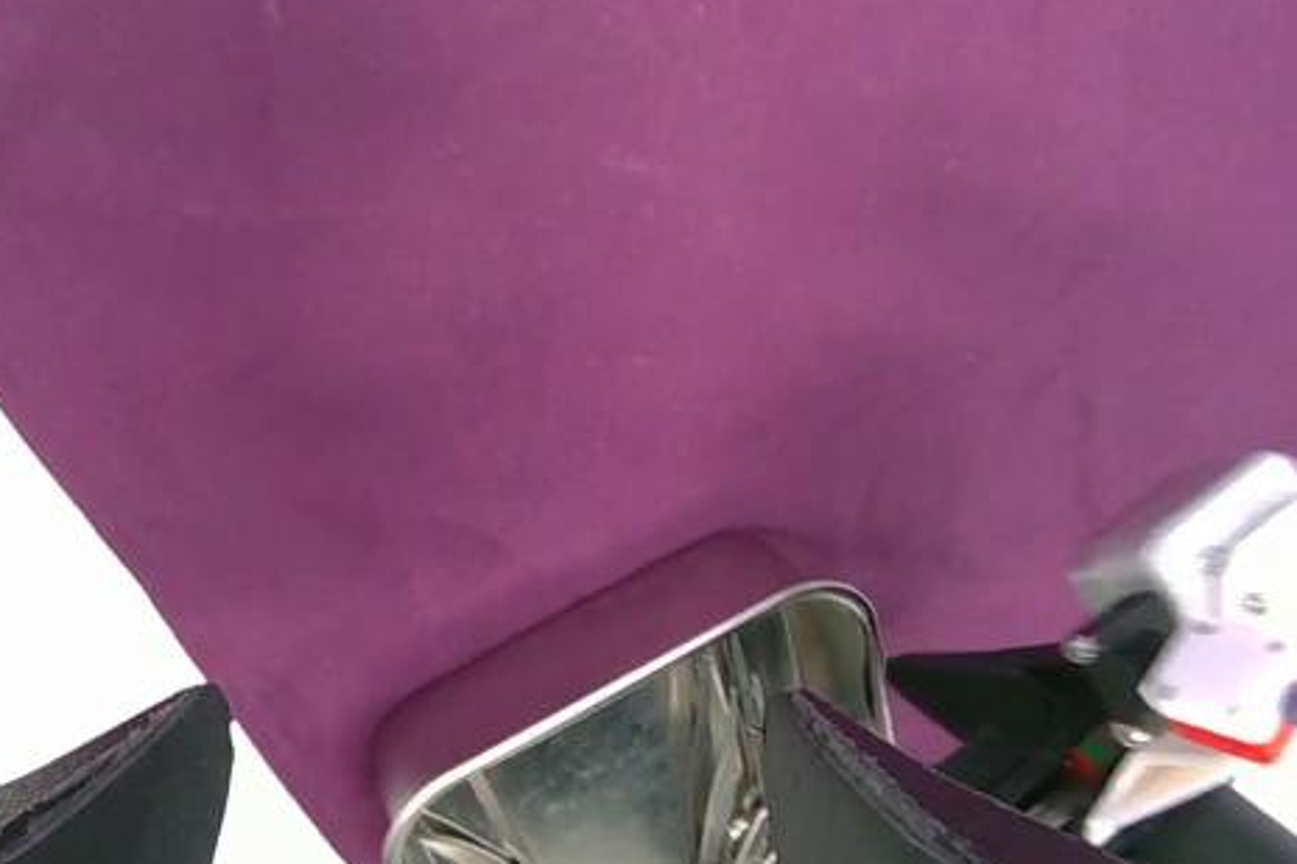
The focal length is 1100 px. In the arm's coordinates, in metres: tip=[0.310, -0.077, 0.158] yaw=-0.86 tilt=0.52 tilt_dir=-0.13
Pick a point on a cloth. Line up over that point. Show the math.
Cloth: pixel (426, 258)
Where the gripper would land: (294, 368)
Offset right in the image ≈ 0.034 m
Offset up in the image ≈ 0.022 m
Image right, in the arm's axes = (cos(yaw), sin(yaw)) = (cos(-0.86), sin(-0.86)) = (0.652, -0.758)
Image up, in the arm's axes = (-sin(yaw), cos(yaw)) = (0.758, 0.652)
Move = offset right × image right + offset up × image up = 0.034 × (0.652, -0.758) + 0.022 × (0.758, 0.652) = (0.039, -0.011) m
Goal = tip + move = (0.310, -0.077) + (0.039, -0.011) = (0.349, -0.088) m
Distance to move = √(0.039² + (-0.011)²) = 0.041 m
Already lined up (within 0.02 m)? 0.041 ≥ 0.02, so no
